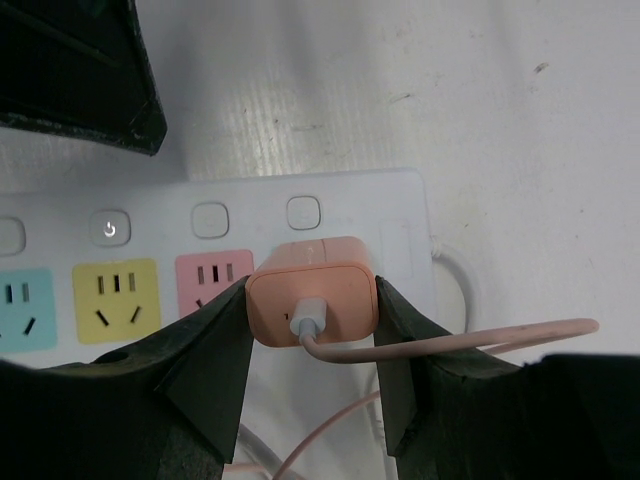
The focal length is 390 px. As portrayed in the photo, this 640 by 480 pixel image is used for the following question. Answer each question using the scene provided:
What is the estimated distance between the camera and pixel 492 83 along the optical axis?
230 mm

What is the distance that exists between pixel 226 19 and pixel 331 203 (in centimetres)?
11.6

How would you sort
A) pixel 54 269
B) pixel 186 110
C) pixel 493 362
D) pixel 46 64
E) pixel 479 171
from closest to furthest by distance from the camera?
pixel 493 362 → pixel 46 64 → pixel 54 269 → pixel 186 110 → pixel 479 171

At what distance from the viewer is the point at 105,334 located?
0.17 m

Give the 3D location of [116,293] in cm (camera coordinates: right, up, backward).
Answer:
(-9.0, -2.4, -16.6)

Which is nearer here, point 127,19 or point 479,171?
point 127,19

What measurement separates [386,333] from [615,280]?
21.0 cm

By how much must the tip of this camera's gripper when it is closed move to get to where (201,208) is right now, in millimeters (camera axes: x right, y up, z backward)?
(-50, 31, -24)

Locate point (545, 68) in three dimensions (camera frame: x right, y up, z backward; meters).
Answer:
(0.132, 0.103, -0.236)

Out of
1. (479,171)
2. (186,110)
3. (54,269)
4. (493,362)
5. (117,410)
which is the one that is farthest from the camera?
(479,171)

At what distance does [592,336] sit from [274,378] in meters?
0.19

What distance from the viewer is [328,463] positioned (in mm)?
210

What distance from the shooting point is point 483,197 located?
22.7 centimetres

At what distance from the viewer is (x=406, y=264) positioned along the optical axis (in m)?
0.19

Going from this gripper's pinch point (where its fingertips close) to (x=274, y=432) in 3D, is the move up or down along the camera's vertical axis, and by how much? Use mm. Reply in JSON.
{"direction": "down", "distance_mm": 84}

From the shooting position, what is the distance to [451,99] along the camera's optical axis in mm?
225

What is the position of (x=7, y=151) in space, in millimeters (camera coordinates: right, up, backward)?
(-155, 42, -187)

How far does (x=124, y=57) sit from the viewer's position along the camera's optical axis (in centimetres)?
11.5

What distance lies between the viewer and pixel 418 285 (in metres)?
0.19

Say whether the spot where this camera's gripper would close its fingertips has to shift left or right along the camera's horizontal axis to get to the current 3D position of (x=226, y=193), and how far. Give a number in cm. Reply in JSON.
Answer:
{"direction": "left", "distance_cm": 4.0}

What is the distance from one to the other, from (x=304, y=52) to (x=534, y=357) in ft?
0.72

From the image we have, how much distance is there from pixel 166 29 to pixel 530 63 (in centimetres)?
20.8

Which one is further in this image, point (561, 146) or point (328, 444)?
point (561, 146)

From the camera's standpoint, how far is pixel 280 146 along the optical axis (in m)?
0.21

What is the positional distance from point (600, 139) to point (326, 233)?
189 mm

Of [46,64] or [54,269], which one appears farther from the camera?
[54,269]

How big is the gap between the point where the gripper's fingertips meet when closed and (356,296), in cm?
2.9
